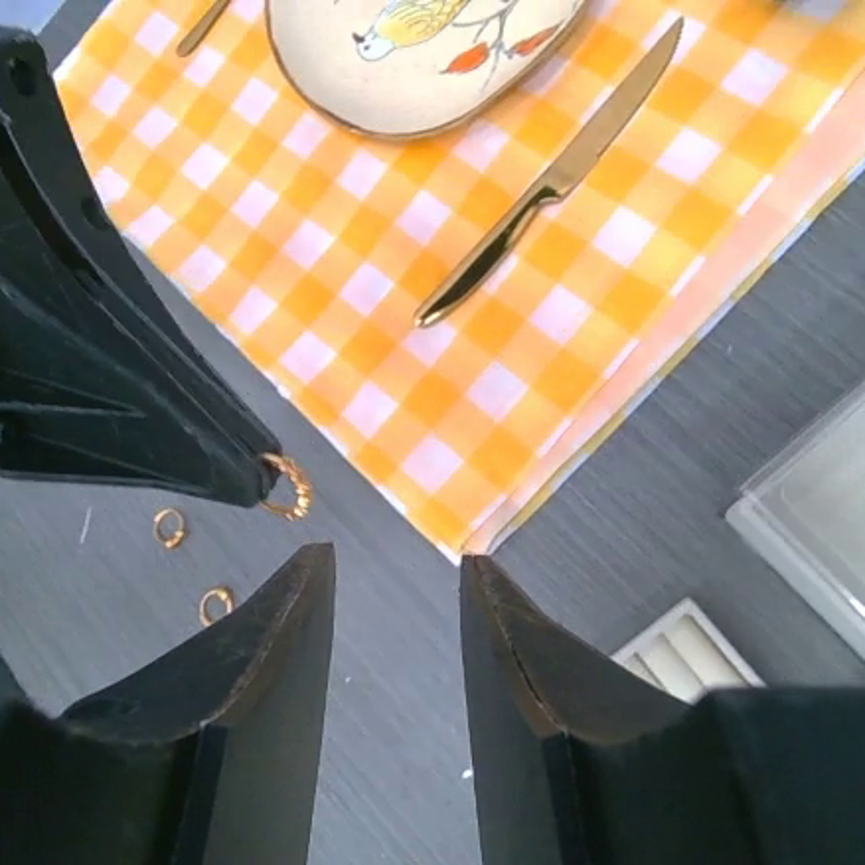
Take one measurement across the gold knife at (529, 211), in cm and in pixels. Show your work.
Real size ≈ 20.0 cm
Opposite edges: (426, 327), (676, 47)
Size in pixels = √((676 − 426)² + (327 − 47)²) = 375 px
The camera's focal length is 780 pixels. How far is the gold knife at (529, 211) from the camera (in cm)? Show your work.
Depth = focal length × real size ÷ size in pixels = 780 × 20.0 ÷ 375 = 41.6 cm
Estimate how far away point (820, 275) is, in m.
0.376
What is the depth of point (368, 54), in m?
0.460
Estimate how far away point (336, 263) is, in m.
0.454
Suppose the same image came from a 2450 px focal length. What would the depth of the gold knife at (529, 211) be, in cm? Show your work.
Depth = focal length × real size ÷ size in pixels = 2450 × 20.0 ÷ 375 = 130.7 cm
